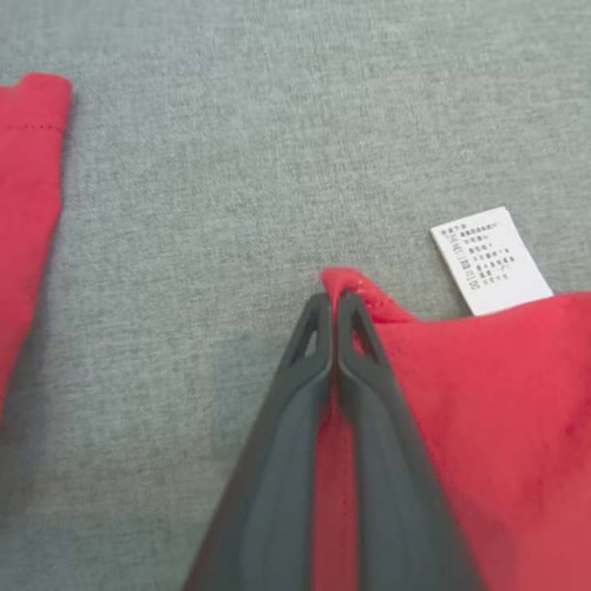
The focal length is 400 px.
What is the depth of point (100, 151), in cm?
12.7
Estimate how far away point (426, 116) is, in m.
0.13
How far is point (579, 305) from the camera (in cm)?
11.6
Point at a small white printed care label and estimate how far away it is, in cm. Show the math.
Location: (483, 251)
Opposite edges: (467, 217), (513, 306)
Apparent span = sqrt((513 - 467)^2 + (306 - 217)^2) = 100 px
Physical span: about 3.0 cm
Distance from the camera = focal length * physical span / apparent span = 400 * 3.0 / 100 = 12.0 cm
